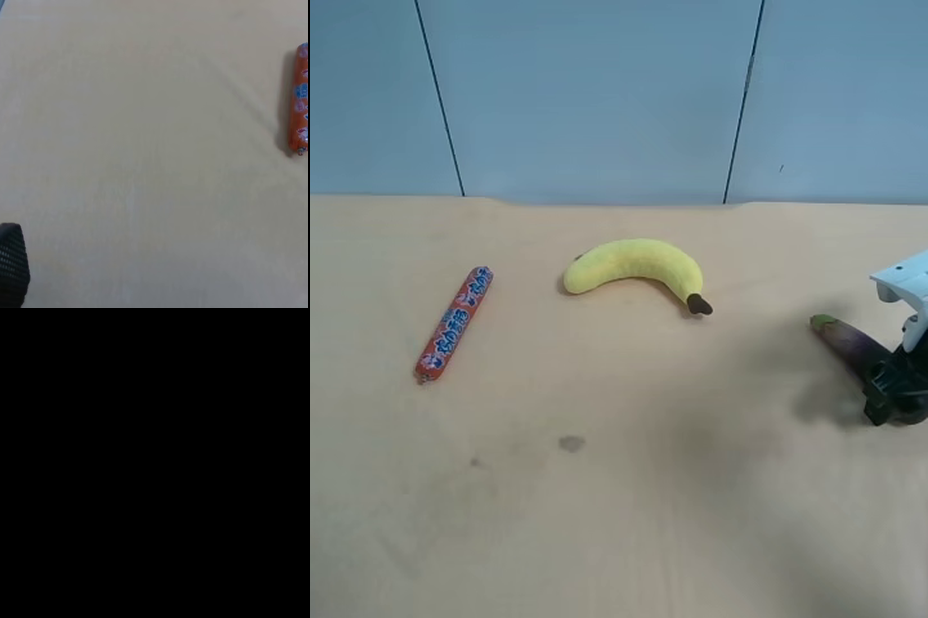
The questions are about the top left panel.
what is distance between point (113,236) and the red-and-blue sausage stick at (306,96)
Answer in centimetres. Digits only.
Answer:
25.6
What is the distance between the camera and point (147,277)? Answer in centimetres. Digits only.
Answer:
35.0
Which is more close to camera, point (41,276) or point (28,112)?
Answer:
point (41,276)
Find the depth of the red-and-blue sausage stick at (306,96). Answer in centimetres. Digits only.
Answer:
42.7
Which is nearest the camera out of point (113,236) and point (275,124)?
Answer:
point (113,236)
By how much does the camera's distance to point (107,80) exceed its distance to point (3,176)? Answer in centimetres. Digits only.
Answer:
7.0
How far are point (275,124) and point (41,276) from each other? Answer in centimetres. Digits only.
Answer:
28.9
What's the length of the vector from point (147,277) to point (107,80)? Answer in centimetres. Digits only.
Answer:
24.3
